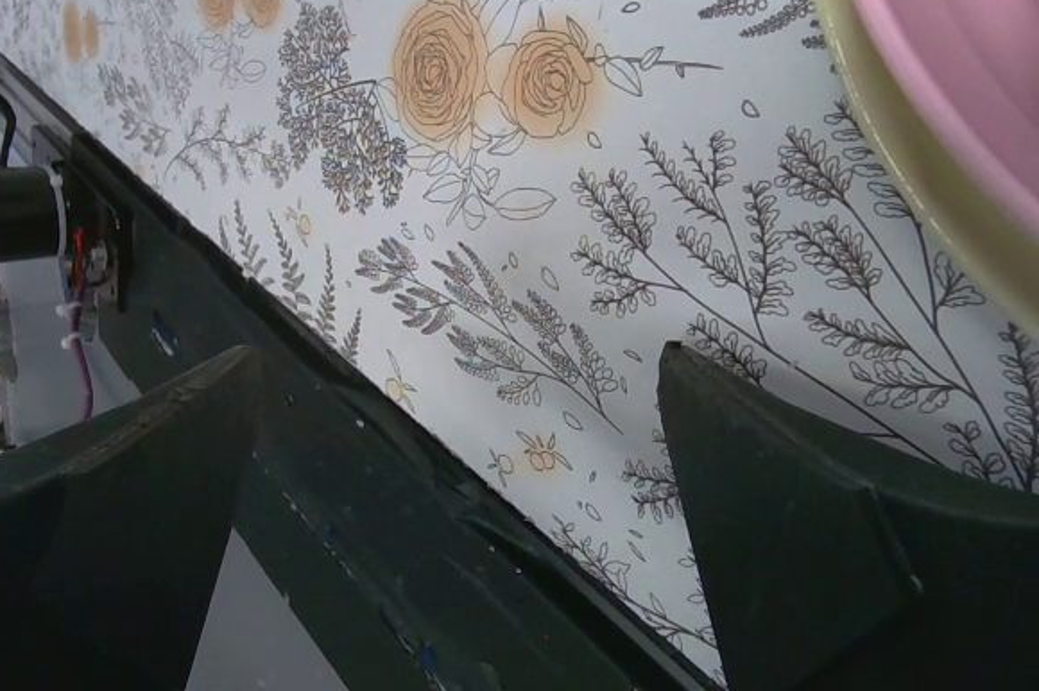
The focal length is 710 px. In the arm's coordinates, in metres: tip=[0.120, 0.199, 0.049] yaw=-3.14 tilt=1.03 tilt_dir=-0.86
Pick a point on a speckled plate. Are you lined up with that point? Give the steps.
Speckled plate: pixel (989, 246)
Where the gripper would land if it went straight down: (576, 330)
Gap right in the picture ~ 0.085 m
Gap up in the picture ~ 0.032 m
Picture right, in the arm's axes = (cos(yaw), sin(yaw)) = (cos(-3.14), sin(-3.14)) = (-1.000, -0.002)
Picture up, in the arm's axes = (-sin(yaw), cos(yaw)) = (0.002, -1.000)
Move = gap right * picture right + gap up * picture up = 0.085 * (-1.000, -0.002) + 0.032 * (0.002, -1.000) = (-0.085, -0.032) m
New position = tip + move = (0.120, 0.199) + (-0.085, -0.032) = (0.035, 0.167) m
Length of the move = sqrt((-0.085)**2 + (-0.032)**2) = 0.091 m
Lined up (within 0.02 m)? 0.091 >= 0.02, so no
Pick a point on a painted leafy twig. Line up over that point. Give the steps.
Painted leafy twig: pixel (515, 344)
Where the gripper would land if it went straight down: (576, 330)
Gap right in the picture ~ -0.021 m
Gap up in the picture ~ -0.007 m
Picture right, in the arm's axes = (cos(yaw), sin(yaw)) = (cos(-3.14), sin(-3.14)) = (-1.000, -0.002)
Picture up, in the arm's axes = (-sin(yaw), cos(yaw)) = (0.002, -1.000)
Move = gap right * picture right + gap up * picture up = -0.021 * (-1.000, -0.002) + (-0.007) * (0.002, -1.000) = (0.021, 0.007) m
New position = tip + move = (0.120, 0.199) + (0.021, 0.007) = (0.141, 0.206) m
Length of the move = sqrt(0.021**2 + 0.007**2) = 0.022 m
Lined up to begin with (within 0.02 m)? 0.022 >= 0.02, so no
